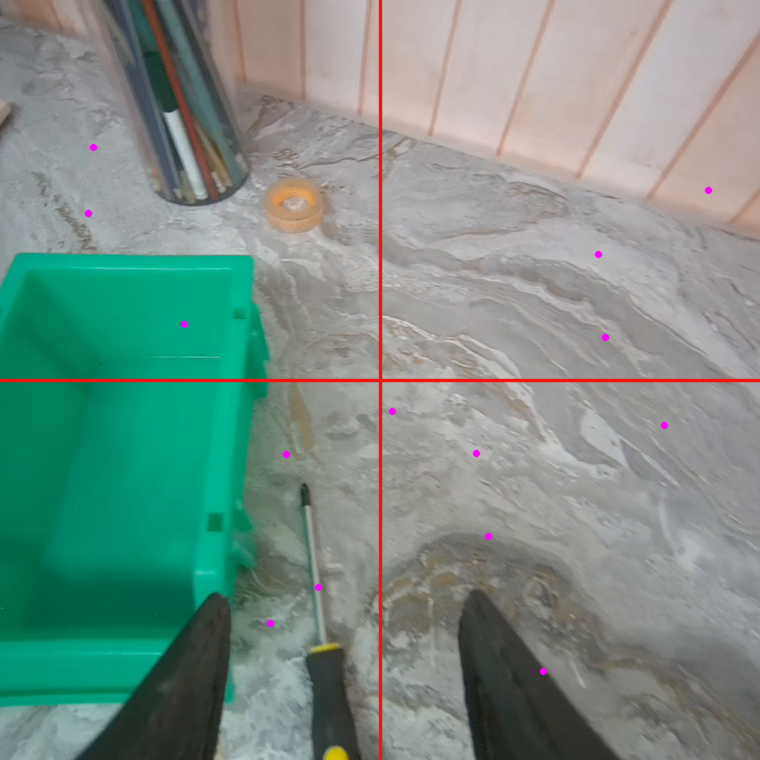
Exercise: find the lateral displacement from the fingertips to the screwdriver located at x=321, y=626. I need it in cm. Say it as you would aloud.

one centimetre to the left

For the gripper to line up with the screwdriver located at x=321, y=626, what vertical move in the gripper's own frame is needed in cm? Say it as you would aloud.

eleven centimetres down

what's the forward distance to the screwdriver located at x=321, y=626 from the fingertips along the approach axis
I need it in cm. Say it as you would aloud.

seven centimetres

